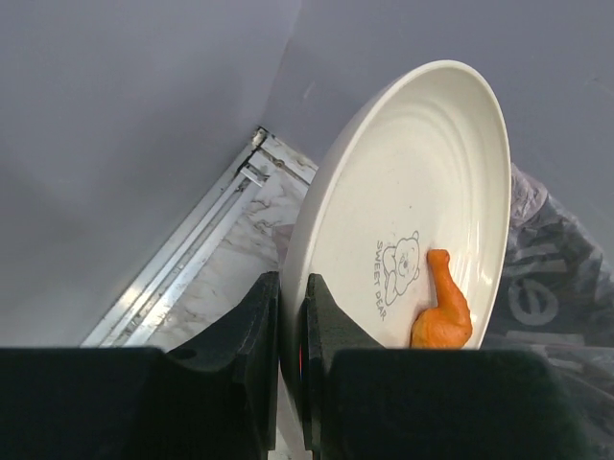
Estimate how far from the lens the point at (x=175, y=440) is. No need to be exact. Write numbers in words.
Four centimetres
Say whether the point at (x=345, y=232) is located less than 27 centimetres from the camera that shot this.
Yes
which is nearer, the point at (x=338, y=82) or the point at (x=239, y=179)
The point at (x=338, y=82)
